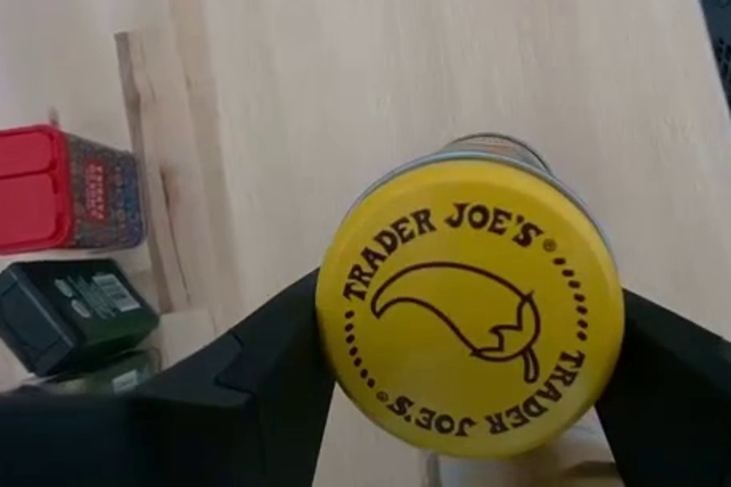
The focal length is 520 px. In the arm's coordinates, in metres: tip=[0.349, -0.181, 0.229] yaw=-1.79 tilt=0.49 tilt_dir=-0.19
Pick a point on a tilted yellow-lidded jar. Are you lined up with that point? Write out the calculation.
Tilted yellow-lidded jar: pixel (469, 322)
Going straight down, the gripper lands at: (461, 293)
Gap right in the picture ≈ -0.002 m
Gap up in the picture ≈ -0.002 m
Picture right, in the arm's axes = (cos(yaw), sin(yaw)) = (cos(-1.79), sin(-1.79)) = (-0.217, -0.976)
Picture up, in the arm's axes = (-sin(yaw), cos(yaw)) = (0.976, -0.217)
Move = gap right × picture right + gap up × picture up = -0.002 × (-0.217, -0.976) + (-0.002) × (0.976, -0.217) = (-0.002, 0.002) m
Target = tip + move = (0.349, -0.181) + (-0.002, 0.002) = (0.347, -0.179) m
Distance to move = √((-0.002)² + 0.002²) = 0.003 m
Lined up (within 0.02 m)? 0.003 < 0.02, so yes
